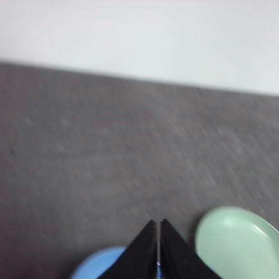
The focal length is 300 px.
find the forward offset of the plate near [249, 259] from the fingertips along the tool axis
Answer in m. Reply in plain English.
Looking down the gripper's axis, the fingertips are behind the plate near [249, 259] by 0.311 m.
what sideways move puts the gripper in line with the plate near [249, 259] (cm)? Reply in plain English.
Laterally, the plate near [249, 259] lies away from the gripper tips by 15.3 cm right.
